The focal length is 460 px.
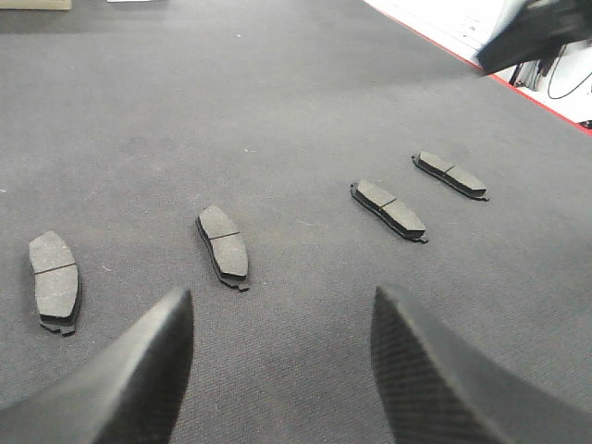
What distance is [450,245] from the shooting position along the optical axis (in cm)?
52.0

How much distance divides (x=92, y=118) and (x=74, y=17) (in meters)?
0.391

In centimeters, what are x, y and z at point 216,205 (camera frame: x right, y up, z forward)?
(-7.3, -0.4, 51.2)

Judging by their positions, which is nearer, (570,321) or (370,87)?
(570,321)

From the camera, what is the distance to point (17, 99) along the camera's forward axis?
626 millimetres

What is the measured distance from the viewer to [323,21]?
1.092 metres

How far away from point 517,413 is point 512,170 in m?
0.680

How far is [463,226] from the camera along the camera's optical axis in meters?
0.552

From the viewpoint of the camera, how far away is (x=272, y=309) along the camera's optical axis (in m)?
0.415

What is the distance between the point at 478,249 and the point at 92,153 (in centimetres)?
46.8

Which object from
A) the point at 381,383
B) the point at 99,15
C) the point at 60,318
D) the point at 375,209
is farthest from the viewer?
the point at 99,15

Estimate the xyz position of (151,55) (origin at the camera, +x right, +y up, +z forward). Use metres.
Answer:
(-0.227, 0.255, 0.798)

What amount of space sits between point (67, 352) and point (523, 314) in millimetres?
417

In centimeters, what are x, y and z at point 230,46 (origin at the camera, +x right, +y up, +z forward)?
(-9.9, 30.2, 88.6)

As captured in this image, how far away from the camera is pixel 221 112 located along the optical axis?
680mm

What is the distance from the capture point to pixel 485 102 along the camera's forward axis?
2.799ft

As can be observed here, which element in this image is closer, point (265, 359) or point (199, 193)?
point (265, 359)

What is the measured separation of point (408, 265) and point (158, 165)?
1.028 feet

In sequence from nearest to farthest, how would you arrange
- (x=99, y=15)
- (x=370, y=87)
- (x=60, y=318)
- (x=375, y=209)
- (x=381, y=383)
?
(x=381, y=383) < (x=60, y=318) < (x=375, y=209) < (x=370, y=87) < (x=99, y=15)

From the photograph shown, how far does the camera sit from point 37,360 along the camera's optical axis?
34.7 cm

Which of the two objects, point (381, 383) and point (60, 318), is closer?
point (381, 383)

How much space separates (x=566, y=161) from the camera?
715 mm

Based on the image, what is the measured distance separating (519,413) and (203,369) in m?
0.325
